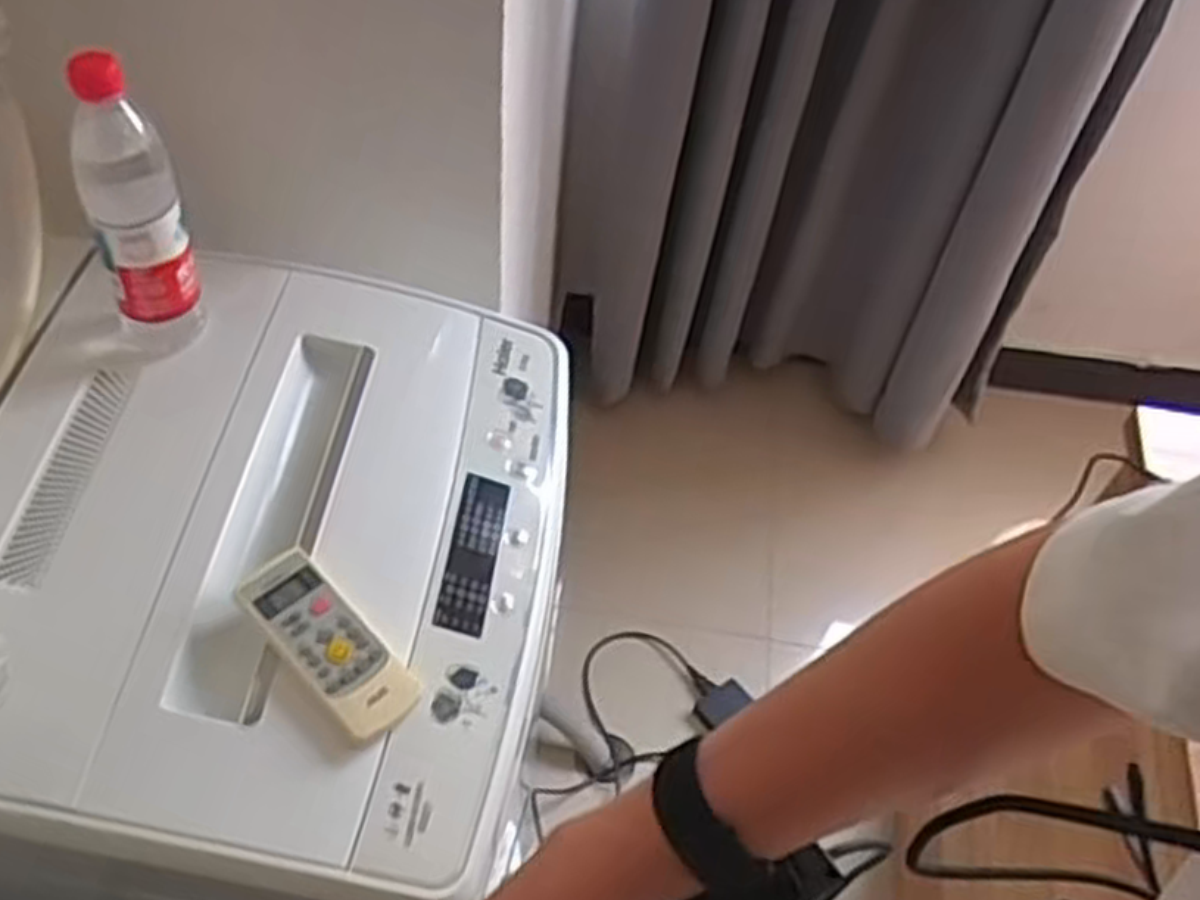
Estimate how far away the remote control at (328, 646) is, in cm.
68.6
